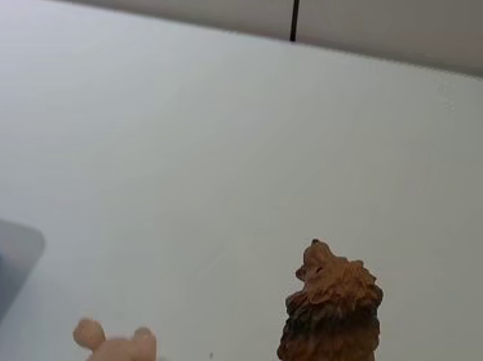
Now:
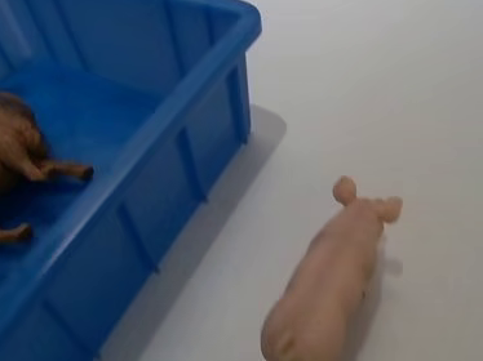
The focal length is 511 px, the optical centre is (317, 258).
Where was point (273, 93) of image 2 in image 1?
[22, 203]
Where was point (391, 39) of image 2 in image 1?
[167, 124]
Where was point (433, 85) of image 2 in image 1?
[214, 171]
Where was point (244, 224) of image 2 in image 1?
out of view
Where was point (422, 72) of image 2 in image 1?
[202, 158]
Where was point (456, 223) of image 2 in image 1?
[246, 328]
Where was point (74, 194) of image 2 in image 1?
out of view
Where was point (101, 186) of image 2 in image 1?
out of view
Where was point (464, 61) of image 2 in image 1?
[245, 141]
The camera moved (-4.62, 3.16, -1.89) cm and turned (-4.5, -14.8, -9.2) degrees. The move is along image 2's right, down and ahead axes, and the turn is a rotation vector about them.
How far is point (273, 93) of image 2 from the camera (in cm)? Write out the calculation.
In image 1: (22, 203)
Lens distortion: small
Without the rotation = (22, 203) rotated by (4.5, 14.8, 9.2) degrees = (189, 137)
Disparity in x = 189 - 273 = -84 px
Pixels from centre = 189 - 317 = -128 px
Depth = (focal length * move right - pixels from centre * move ahead) / disparity = (511 * (-4.62) - (-128) * (-1.89)) / (-84) = (-2360.82 - 241.92) / (-84) = -2602.74 / (-84) = 31.0 cm
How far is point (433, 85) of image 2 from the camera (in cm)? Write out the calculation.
In image 1: (214, 171)
Lens distortion: small
Without the rotation = (214, 171) rotated by (4.5, 14.8, 9.2) degrees = (365, 126)
Disparity in x = 365 - 433 = -68 px
Pixels from centre = 365 - 317 = 48 px
Depth = (focal length * move right - pixels from centre * move ahead) / disparity = (511 * (-4.62) - 48 * (-1.89)) / (-68) = (-2360.82 - (-90.72)) / (-68) = -2270.1 / (-68) = 33.4 cm
